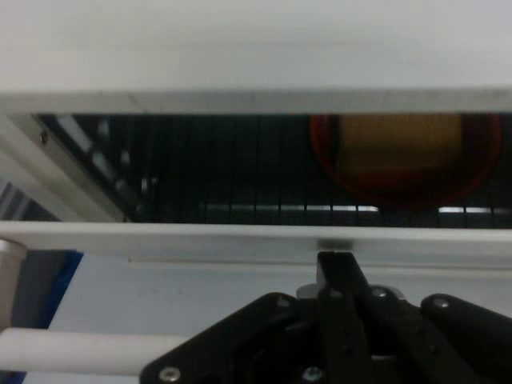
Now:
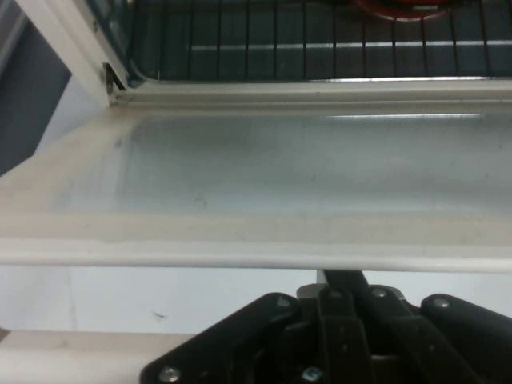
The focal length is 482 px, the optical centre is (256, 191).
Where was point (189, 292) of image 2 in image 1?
out of view
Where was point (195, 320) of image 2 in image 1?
out of view
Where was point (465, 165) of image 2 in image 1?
hidden
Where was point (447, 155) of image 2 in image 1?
hidden
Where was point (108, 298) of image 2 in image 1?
out of view
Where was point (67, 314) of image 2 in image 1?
out of view
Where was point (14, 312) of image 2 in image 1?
out of view
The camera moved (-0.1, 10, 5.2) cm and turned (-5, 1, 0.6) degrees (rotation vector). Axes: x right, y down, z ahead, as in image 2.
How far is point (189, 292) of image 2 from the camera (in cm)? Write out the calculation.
Match in image 1: out of view, so can't triangulate
Estimated depth ≈ 38.4 cm
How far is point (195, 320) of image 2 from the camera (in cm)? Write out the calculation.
Match in image 1: out of view, so can't triangulate
Estimated depth ≈ 37.6 cm
